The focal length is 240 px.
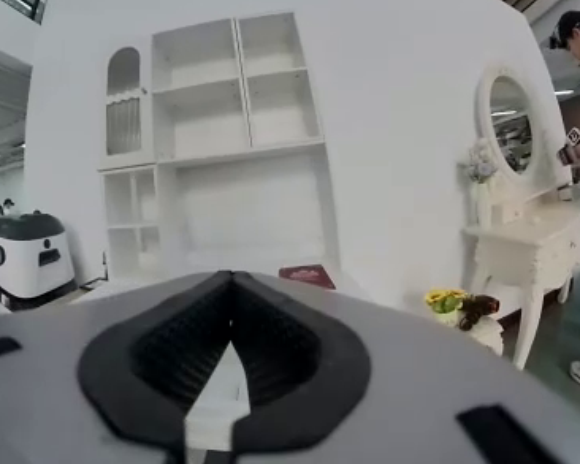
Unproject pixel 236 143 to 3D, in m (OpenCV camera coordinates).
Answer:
(-0.247, -0.419, 1.064)

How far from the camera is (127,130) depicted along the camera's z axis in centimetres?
78.0

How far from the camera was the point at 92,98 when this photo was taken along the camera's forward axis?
3.243 ft

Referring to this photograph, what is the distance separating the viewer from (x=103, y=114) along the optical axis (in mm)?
747

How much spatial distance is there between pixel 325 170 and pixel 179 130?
0.740m

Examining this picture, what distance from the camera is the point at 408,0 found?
976 millimetres

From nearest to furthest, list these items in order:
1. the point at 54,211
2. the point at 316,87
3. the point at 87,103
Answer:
1. the point at 316,87
2. the point at 87,103
3. the point at 54,211

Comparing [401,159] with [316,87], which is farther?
[401,159]

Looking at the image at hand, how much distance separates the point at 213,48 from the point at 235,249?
105.9 centimetres

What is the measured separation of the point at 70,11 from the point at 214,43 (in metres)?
1.509

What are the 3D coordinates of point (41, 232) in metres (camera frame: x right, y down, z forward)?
(-1.237, 0.099, 0.849)

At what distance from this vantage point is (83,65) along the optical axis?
93.1cm

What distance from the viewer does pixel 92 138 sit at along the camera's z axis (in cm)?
104.6

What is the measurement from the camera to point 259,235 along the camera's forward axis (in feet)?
3.913

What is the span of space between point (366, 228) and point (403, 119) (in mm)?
577

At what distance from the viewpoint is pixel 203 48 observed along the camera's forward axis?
2.990ft

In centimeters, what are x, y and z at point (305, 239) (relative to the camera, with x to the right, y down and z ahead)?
(7.4, 3.9, 121.5)

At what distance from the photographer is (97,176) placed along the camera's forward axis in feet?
3.602

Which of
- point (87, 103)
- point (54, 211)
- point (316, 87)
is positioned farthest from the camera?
point (54, 211)

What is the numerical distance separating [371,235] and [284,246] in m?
0.426

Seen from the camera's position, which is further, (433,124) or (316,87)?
(433,124)

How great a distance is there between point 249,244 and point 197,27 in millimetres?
1083

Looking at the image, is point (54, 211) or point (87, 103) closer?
point (87, 103)
